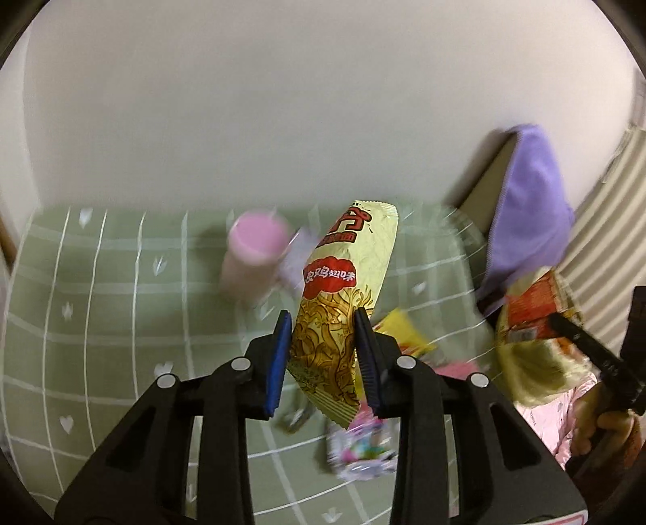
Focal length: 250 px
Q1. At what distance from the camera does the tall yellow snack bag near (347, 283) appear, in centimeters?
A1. 12.3 centimetres.

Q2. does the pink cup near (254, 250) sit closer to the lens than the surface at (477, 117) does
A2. Yes.

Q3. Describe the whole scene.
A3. A black gripper holds a shiny yellow snack bag with red lettering between its jaws. Behind it, a pink cup and several colourful packets sit on a green cloth with white lines and hearts, with a purple cloth to the right. A plain pale wall fills the background, and part of another black device and a hand show at the right edge.

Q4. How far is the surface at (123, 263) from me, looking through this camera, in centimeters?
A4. 18.2 centimetres.

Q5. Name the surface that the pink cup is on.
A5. A green cloth with white lines and hearts

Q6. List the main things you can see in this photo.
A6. A yellow snack bag, a pink cup, other colourful packets, a purple cloth, a green checked cloth and black gripper jaws are in view.

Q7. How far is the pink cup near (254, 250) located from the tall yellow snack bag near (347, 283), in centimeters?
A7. 8.8 centimetres.

